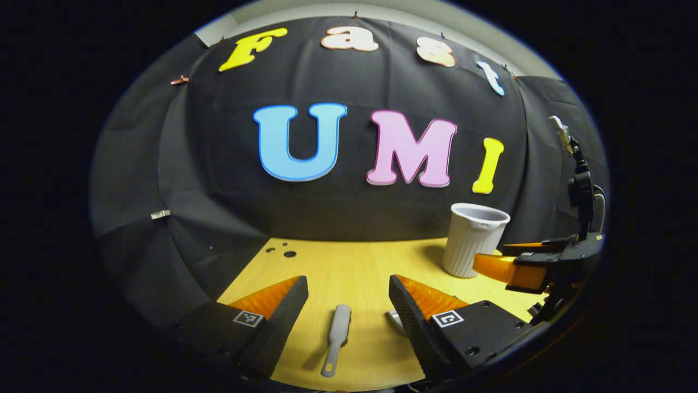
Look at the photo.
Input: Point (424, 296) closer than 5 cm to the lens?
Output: No
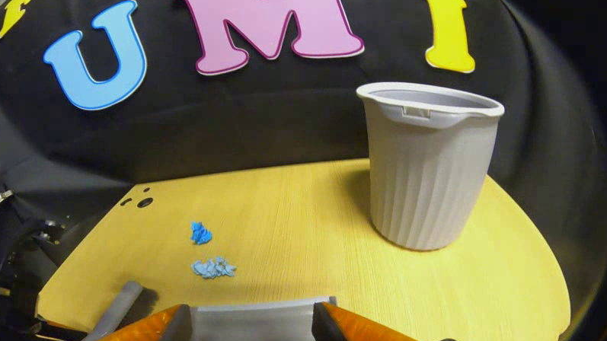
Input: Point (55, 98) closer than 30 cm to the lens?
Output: No
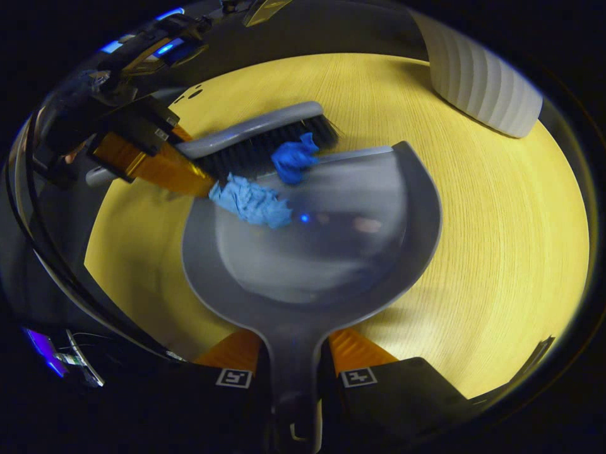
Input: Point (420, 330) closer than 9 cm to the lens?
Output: No
